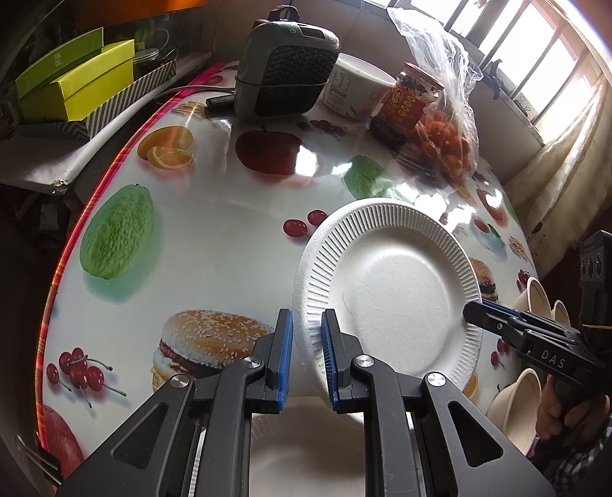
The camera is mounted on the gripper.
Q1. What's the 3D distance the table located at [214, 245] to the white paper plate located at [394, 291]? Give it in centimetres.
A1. 13.8 cm

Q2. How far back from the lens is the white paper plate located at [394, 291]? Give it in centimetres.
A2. 15.7 cm

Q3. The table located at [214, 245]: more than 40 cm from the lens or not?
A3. No

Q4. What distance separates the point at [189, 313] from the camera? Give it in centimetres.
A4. 14.5 cm

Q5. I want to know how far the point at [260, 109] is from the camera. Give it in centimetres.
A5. 22.8 cm

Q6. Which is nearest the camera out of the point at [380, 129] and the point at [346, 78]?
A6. The point at [346, 78]

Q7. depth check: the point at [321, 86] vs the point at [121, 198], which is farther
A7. The point at [321, 86]

